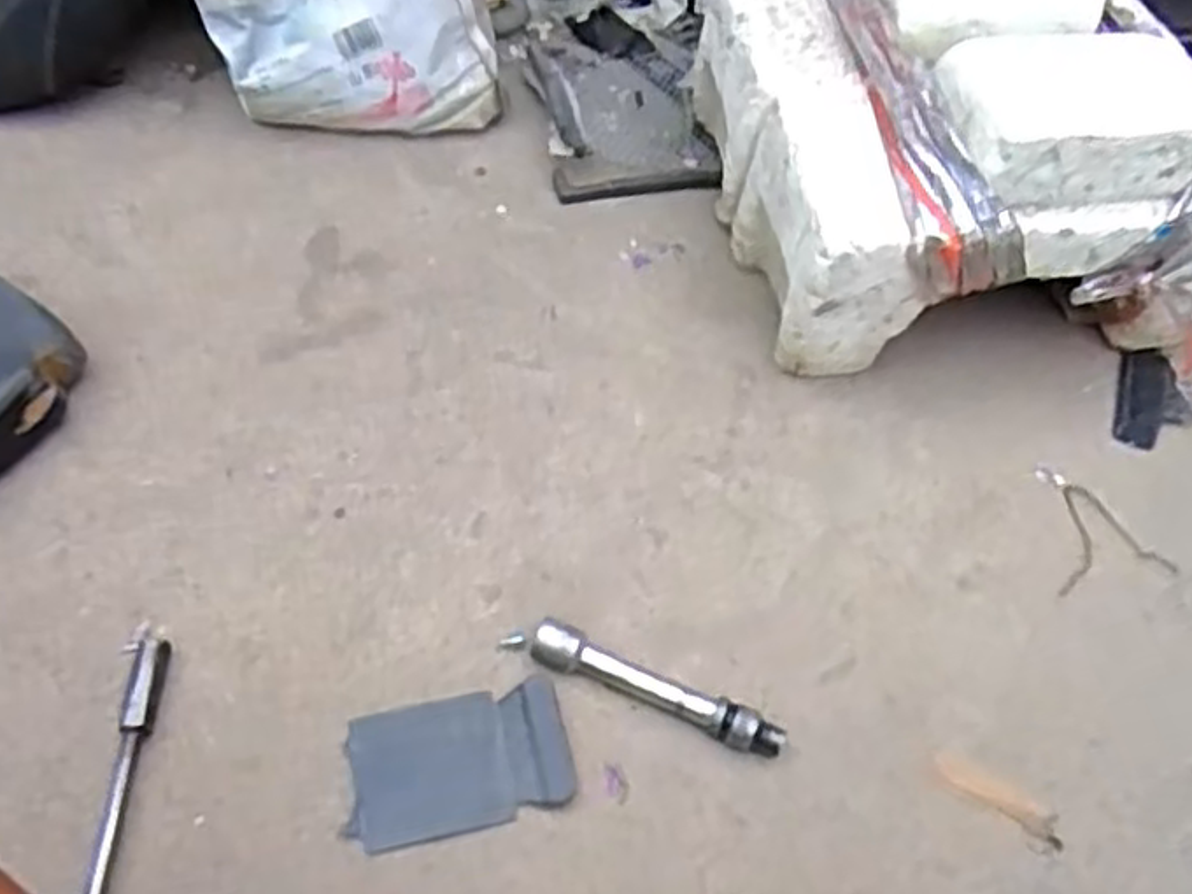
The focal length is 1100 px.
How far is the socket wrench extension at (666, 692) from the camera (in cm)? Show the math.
Edge pixels: (530, 634), (783, 750)
Physical size ~ 14.8 cm
Size in pixels = sqrt((783 - 530)**2 + (750 - 634)**2) = 278 px
Depth = focal length * physical size / size in pixels = 1100 * 14.8 / 278 = 58.6 cm
